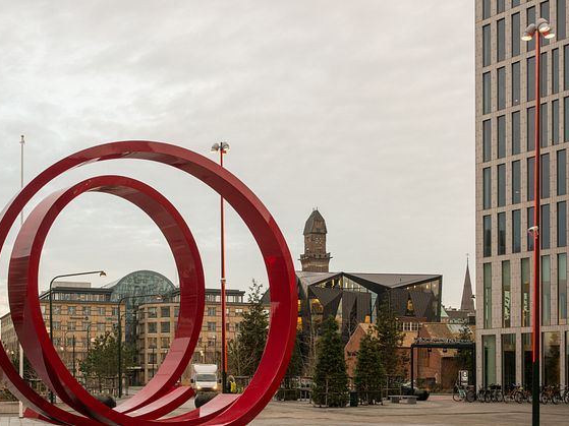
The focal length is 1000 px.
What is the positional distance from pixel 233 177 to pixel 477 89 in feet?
149

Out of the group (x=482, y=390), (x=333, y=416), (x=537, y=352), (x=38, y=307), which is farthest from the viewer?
(x=482, y=390)

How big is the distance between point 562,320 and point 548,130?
10972 millimetres

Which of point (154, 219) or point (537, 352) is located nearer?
point (154, 219)

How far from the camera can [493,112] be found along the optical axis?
204ft

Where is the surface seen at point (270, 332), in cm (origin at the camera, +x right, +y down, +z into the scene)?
(-29, 247, 2059)

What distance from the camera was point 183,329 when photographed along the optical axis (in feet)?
70.9

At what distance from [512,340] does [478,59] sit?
17.7 m

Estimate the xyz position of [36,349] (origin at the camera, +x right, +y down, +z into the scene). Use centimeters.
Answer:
(-419, 230, 1681)

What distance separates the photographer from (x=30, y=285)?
1690 centimetres

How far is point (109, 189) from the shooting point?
20.4 metres

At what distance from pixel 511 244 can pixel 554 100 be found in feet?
29.7

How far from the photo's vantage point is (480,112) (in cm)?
6323

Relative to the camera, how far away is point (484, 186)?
207 feet

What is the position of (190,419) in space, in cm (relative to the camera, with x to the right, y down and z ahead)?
(-182, 401, 1941)

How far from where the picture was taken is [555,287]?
57282 mm

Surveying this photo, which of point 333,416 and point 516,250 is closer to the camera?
point 333,416

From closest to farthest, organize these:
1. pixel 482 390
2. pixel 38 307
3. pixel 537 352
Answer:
pixel 38 307, pixel 537 352, pixel 482 390

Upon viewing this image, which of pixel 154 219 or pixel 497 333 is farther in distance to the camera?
pixel 497 333

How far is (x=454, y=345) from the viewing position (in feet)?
204

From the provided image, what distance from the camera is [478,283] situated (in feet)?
208

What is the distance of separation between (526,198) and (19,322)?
46491 millimetres

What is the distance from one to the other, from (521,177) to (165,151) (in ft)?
143
